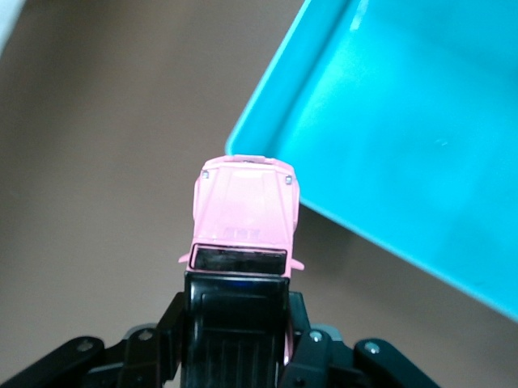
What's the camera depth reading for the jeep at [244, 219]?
0.146 metres

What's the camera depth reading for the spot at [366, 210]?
0.310 metres

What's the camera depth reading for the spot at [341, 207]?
0.312 metres

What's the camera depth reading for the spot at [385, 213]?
0.308 metres

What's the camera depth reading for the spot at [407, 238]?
0.305 metres

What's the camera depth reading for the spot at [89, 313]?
0.332 metres

